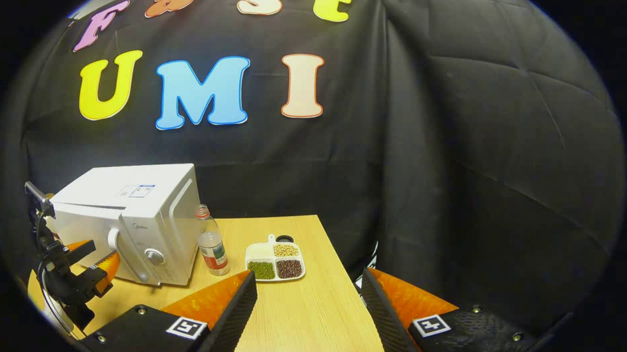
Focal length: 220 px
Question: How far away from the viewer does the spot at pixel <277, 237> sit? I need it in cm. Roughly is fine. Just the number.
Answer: 61

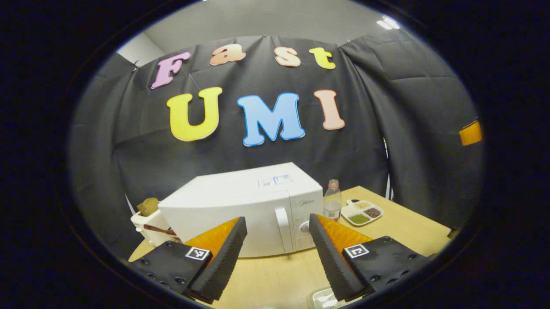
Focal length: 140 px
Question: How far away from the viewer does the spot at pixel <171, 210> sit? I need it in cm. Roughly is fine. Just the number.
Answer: 26

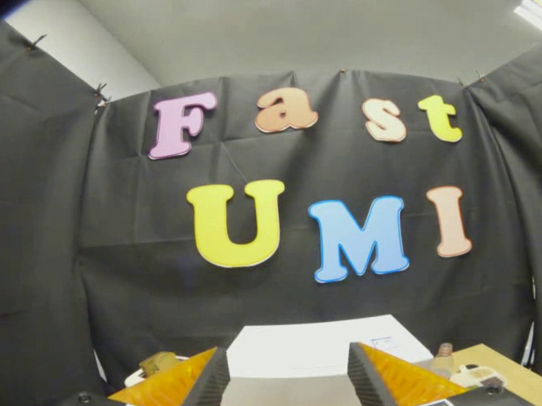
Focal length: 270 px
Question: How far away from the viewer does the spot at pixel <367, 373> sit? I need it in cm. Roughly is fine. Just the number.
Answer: 9

